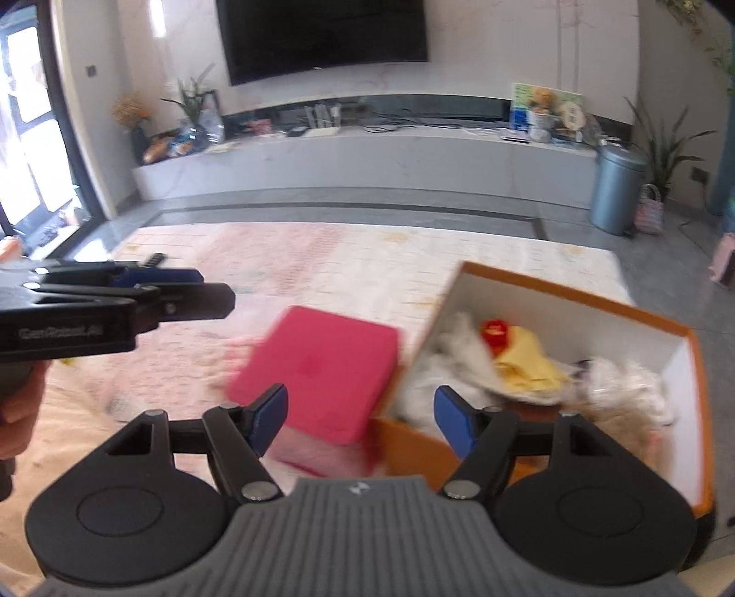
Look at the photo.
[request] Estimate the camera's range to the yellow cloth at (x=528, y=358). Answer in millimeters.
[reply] Somewhere near 307mm.
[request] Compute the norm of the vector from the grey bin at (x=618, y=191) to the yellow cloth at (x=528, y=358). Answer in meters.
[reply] I get 1.397m.
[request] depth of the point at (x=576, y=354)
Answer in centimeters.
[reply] Looks like 34.3cm.
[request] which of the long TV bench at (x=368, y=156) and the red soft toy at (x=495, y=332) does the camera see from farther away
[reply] That's the long TV bench.
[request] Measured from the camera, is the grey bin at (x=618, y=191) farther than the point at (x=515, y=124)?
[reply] No.
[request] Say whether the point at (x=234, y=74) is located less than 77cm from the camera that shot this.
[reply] No.
